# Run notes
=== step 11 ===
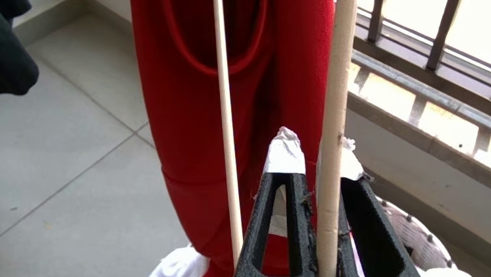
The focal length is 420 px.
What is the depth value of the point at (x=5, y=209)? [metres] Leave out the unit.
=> 1.13
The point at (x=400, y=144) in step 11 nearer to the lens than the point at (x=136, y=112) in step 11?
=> yes
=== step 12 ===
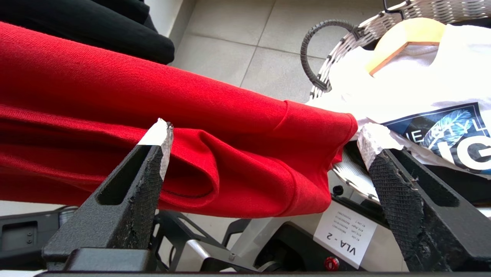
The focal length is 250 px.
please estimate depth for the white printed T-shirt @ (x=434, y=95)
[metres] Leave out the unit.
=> 0.38
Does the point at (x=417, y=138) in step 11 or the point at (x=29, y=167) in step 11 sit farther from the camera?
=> point at (x=29, y=167) in step 11
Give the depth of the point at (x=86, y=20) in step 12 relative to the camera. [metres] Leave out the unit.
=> 0.42
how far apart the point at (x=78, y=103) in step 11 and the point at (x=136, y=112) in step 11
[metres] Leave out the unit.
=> 0.20
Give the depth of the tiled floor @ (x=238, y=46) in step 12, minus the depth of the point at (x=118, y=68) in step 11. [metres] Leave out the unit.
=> -0.24
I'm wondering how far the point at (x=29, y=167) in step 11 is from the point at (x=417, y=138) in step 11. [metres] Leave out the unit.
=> 1.02
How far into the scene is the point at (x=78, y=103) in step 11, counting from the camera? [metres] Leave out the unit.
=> 1.36
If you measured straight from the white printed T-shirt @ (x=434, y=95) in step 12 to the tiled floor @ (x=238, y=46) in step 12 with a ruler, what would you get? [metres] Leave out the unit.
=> 0.98
